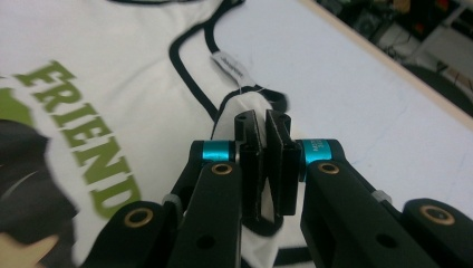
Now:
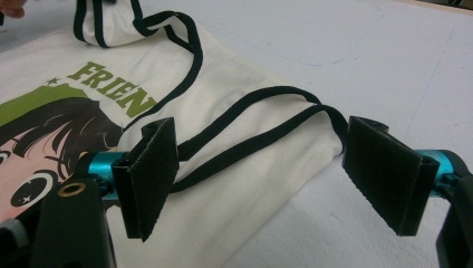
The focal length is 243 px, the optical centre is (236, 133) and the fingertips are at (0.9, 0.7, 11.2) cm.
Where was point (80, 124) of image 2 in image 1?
[13, 177]
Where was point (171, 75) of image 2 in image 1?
[158, 125]
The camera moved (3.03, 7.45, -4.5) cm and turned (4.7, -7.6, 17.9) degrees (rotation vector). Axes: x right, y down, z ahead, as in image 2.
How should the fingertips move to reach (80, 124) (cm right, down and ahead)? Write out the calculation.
Match in image 1: (13, 177)
Lens distortion: small
With the camera's turn undone = (13, 177) rotated by (-4.7, 7.6, -17.9) degrees = (85, 250)
Shift in y = 250 - 124 = 126 px
Pixels from centre = 250 - 133 = 117 px
Depth = (focal length * move down - pixels from centre * move ahead) / shift = (243 * 7.45 - 117 * (-4.5)) / 126 = (1810.35 - (-526.5)) / 126 = 2336.85 / 126 = 18.5 cm
Right of the camera = (x - centre x) * depth / focal length = (80 - 236) * 18.5 / 243 = -11.9 cm
Down from the camera = (y - centre y) * depth / focal length = (124 - 133) * 18.5 / 243 = -0.7 cm
Offset = (right, down, depth) - fingertips = (-11.9, -0.7, 18.5) - (0.9, 0.7, 11.2) = (-12.8, -1.4, 7.3) cm
Between the fingers? no
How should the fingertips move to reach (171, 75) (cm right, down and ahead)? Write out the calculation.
Match in image 1: (158, 125)
Lens distortion: small
With the camera's turn undone = (158, 125) rotated by (-4.7, 7.6, -17.9) degrees = (196, 163)
Shift in y = 163 - 75 = 88 px
Pixels from centre = 163 - 133 = 30 px
Depth = (focal length * move down - pixels from centre * move ahead) / shift = (243 * 7.45 - 30 * (-4.5)) / 88 = (1810.35 - (-135)) / 88 = 1945.35 / 88 = 22.1 cm
Right of the camera = (x - centre x) * depth / focal length = (171 - 236) * 22.1 / 243 = -5.9 cm
Down from the camera = (y - centre y) * depth / focal length = (75 - 133) * 22.1 / 243 = -5.3 cm
Offset = (right, down, depth) - fingertips = (-5.9, -5.3, 22.1) - (0.9, 0.7, 11.2) = (-6.8, -6.0, 10.9) cm
Between the fingers? no
